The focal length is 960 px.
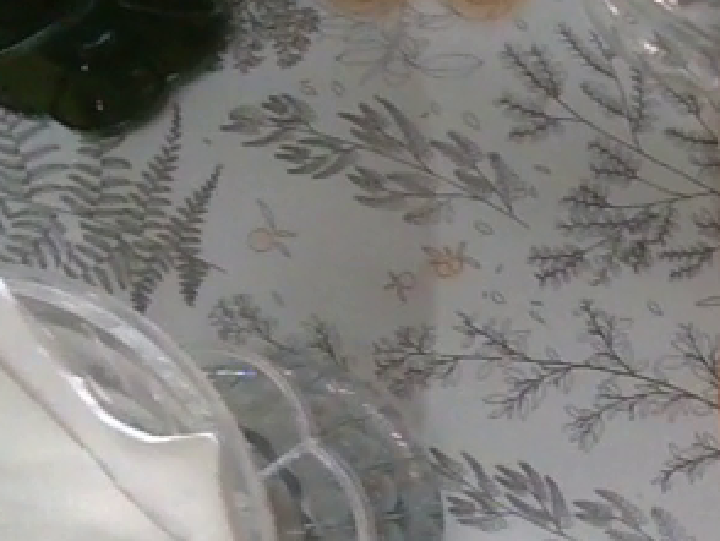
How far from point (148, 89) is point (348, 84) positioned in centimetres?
6.8

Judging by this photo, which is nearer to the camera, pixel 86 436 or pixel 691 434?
pixel 86 436

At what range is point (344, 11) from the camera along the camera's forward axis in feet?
1.11

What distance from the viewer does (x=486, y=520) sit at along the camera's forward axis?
0.980 feet

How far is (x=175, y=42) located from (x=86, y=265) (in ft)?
0.27

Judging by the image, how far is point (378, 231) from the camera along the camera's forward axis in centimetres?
32.3

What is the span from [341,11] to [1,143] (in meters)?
0.13

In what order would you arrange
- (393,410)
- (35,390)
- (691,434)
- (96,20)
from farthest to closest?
(96,20)
(393,410)
(691,434)
(35,390)

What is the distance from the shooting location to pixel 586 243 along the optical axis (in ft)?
1.01

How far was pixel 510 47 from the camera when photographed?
324mm

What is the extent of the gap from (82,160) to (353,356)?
0.12 meters

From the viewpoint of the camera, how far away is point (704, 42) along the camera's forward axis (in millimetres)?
309

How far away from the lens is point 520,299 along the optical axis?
0.31 metres

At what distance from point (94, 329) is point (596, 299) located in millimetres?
193

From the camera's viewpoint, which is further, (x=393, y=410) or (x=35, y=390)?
(x=393, y=410)

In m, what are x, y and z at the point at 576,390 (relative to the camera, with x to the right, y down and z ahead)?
(0.069, 0.038, 0.299)

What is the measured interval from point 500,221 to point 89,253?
14.4cm

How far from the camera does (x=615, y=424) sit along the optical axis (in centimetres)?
29.5

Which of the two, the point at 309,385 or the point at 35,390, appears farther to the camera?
the point at 309,385

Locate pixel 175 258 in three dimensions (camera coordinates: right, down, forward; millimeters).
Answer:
(-63, -4, 338)

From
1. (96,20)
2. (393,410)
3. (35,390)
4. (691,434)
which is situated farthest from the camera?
(96,20)

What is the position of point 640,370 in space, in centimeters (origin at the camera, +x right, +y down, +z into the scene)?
(8.9, 3.2, 29.6)

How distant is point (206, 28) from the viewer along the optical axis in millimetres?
337
